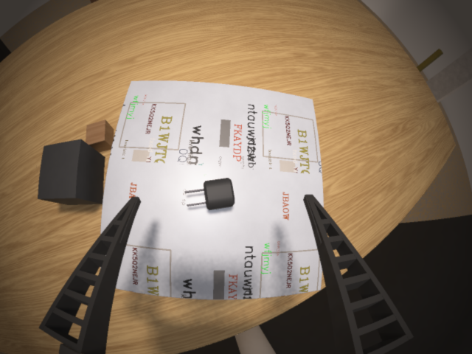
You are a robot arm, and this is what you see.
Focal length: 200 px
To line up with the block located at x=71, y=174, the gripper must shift left.
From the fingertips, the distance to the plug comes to 55 mm.
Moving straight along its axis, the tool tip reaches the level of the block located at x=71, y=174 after 39 mm.
